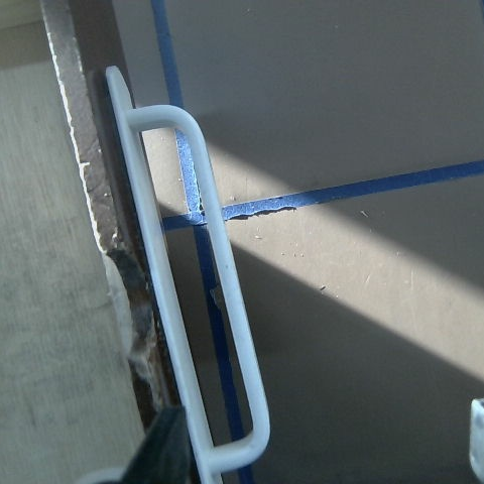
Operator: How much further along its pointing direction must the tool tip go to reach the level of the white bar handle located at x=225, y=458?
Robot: Roughly 4.0 centimeters.
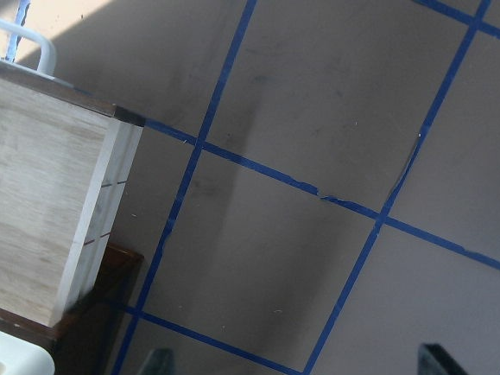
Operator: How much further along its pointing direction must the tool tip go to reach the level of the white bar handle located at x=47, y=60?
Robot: Roughly 18.1 centimeters.
